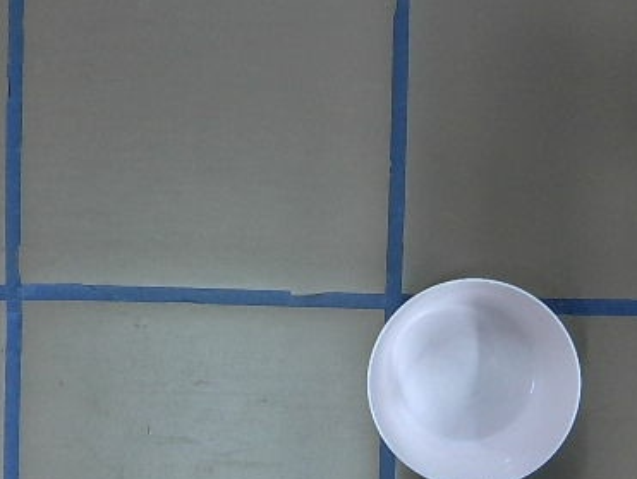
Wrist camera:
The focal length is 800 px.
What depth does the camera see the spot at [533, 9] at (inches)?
19.2 inches
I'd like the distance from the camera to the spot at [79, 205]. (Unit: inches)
19.9 inches
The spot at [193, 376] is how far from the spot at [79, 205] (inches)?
5.1 inches
